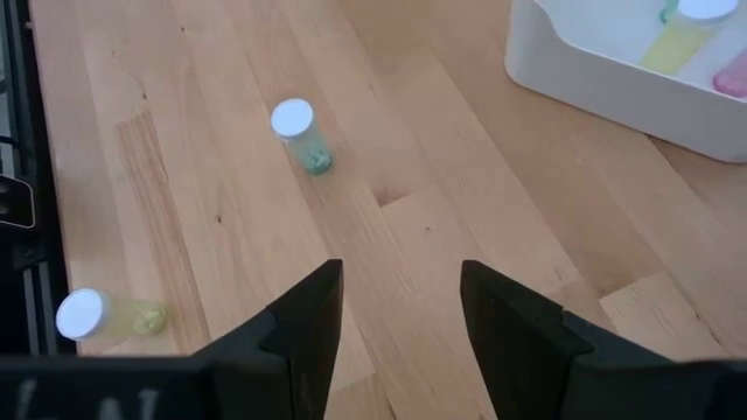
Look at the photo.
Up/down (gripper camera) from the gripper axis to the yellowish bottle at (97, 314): Down.
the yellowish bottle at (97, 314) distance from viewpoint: 20.4 cm.
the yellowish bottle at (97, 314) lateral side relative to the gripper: Left.
